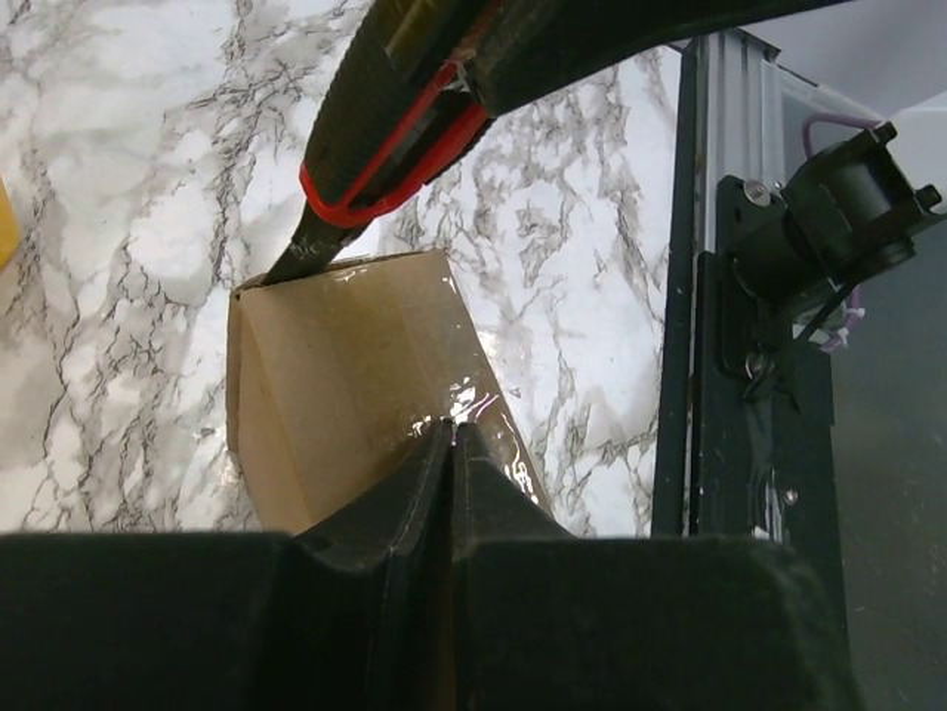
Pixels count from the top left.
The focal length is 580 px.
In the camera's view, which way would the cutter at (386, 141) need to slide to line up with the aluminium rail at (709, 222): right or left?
right
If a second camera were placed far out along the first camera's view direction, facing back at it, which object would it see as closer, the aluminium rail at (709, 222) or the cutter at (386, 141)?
the aluminium rail
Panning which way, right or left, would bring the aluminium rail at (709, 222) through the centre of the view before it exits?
right
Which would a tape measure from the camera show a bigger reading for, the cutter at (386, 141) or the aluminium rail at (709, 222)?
the aluminium rail
